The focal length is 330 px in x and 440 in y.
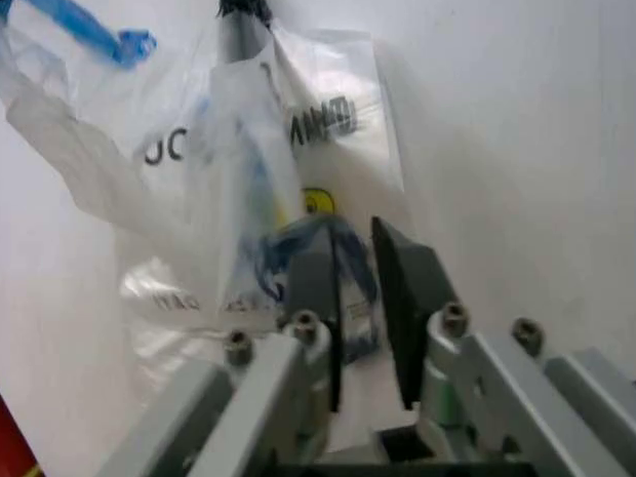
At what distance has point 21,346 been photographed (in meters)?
0.68

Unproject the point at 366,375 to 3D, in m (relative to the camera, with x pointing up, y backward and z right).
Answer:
(-0.160, -0.519, 0.076)

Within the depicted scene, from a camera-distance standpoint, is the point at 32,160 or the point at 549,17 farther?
the point at 32,160

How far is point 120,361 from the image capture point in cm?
63.2

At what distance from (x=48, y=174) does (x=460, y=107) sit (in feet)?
2.13

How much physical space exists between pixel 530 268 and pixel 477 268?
68 millimetres

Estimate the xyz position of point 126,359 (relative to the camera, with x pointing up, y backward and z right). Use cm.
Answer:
(-17.2, -62.8, -36.4)

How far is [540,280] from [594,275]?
6.4 centimetres

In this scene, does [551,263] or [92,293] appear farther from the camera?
[92,293]

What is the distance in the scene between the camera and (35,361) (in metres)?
0.69

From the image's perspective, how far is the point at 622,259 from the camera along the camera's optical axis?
0.42 metres

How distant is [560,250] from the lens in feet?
1.41

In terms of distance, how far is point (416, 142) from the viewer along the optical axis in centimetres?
43.2

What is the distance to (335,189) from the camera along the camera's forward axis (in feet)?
1.41

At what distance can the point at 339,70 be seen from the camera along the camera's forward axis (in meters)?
0.39

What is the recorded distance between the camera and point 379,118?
0.38 m

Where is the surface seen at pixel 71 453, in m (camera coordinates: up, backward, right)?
(-0.363, -0.740, -0.555)

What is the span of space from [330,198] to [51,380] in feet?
2.23

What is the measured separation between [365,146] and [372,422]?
34.5cm

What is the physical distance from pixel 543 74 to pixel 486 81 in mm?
62
